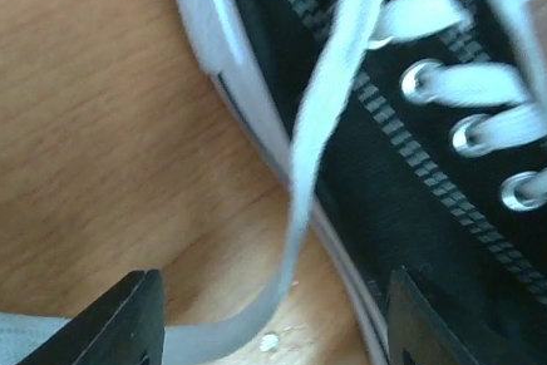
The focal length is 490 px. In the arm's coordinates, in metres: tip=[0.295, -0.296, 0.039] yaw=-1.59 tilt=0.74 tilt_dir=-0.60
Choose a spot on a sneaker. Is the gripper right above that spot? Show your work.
Sneaker: pixel (355, 5)
Spot straight below the gripper: (222, 279)
Error right in the picture ~ 0.010 m
Error up in the picture ~ 0.057 m
Picture right, in the arm's axes = (cos(yaw), sin(yaw)) = (cos(-1.59), sin(-1.59)) = (-0.019, -1.000)
Picture up, in the arm's axes = (-sin(yaw), cos(yaw)) = (1.000, -0.019)
Move = error right * picture right + error up * picture up = 0.010 * (-0.019, -1.000) + 0.057 * (1.000, -0.019) = (0.057, -0.011) m
Goal = tip + move = (0.295, -0.296) + (0.057, -0.011) = (0.352, -0.307) m
Distance to move = sqrt(0.057**2 + (-0.011)**2) = 0.058 m
Lined up (within 0.02 m)? 0.058 >= 0.02, so no
